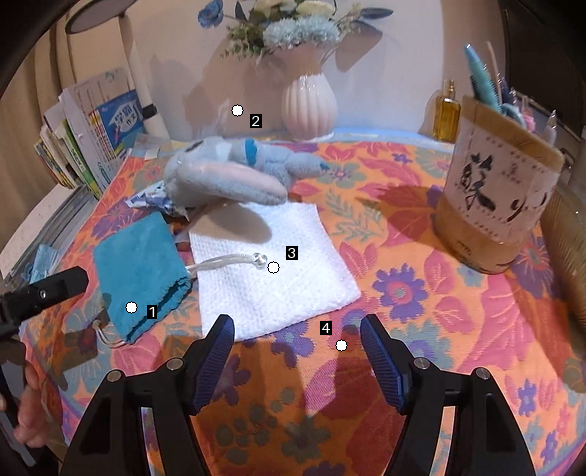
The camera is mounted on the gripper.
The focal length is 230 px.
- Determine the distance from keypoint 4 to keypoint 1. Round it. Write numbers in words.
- Fifteen centimetres.
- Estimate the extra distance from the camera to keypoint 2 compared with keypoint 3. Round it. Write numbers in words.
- Twenty-five centimetres.
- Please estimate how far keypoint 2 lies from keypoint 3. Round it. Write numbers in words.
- Forty-three centimetres.
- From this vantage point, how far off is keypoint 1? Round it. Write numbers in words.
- Thirteen centimetres.
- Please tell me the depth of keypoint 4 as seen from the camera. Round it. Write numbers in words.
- Thirteen centimetres.
